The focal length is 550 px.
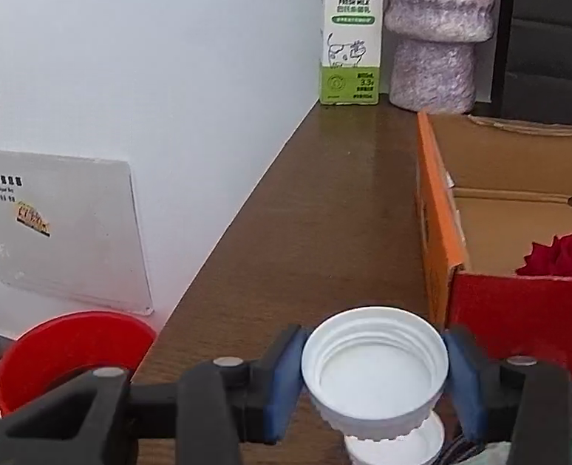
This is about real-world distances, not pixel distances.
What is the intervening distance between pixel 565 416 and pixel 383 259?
293 millimetres

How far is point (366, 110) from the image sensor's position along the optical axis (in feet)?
2.175

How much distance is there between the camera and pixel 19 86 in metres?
0.928

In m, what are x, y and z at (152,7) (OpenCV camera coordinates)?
(-0.217, -0.341, 0.792)

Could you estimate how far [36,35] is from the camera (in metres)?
0.868

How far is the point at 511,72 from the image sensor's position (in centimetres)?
58.9

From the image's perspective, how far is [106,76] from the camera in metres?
0.869

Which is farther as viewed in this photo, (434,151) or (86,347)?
(86,347)

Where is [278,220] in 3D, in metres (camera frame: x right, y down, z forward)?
(-0.005, -0.009, 0.421)

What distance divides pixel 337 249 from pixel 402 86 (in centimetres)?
35.2

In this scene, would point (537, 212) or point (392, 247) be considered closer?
point (392, 247)

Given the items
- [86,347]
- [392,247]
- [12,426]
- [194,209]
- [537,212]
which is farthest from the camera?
[86,347]

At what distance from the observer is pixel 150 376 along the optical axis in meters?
0.278

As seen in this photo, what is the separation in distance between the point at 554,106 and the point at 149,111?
2.028 feet

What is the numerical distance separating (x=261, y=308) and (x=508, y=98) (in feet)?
1.448

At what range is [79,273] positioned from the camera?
1096 mm

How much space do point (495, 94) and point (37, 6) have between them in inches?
30.18

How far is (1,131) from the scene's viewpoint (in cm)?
98.8

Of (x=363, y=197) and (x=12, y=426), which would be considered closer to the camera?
(x=12, y=426)

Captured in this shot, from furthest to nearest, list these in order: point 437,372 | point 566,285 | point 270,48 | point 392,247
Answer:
point 270,48
point 392,247
point 566,285
point 437,372

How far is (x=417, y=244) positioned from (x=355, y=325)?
25.7 centimetres

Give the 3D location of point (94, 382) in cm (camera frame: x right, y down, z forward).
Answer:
(-3.7, 2.8, 9.7)

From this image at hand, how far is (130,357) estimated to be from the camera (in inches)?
41.27
